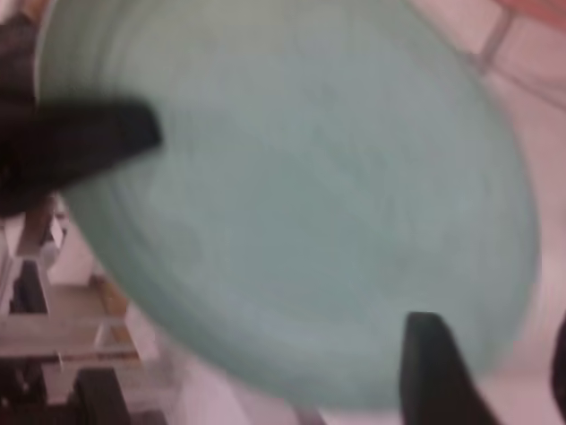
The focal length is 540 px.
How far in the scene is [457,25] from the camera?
0.358 meters

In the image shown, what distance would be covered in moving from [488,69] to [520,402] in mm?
193

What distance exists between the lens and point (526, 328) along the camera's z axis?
0.980 ft

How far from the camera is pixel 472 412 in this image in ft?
0.281

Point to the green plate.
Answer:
(302, 195)

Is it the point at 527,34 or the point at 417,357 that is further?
the point at 527,34

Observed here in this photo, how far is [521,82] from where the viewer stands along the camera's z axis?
318mm

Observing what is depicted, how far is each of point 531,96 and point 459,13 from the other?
82mm

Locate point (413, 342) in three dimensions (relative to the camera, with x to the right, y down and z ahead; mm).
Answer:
(26, 26, 110)

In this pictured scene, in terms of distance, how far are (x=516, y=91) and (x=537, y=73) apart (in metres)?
0.015

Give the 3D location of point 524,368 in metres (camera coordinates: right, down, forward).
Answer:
(0.130, 0.084, 0.296)

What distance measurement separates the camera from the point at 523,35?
321 mm

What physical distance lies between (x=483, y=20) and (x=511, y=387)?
21.9 cm

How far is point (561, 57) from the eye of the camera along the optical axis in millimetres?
302

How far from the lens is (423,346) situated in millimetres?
107

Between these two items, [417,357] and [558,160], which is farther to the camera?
[558,160]

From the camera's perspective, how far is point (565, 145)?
0.966 feet
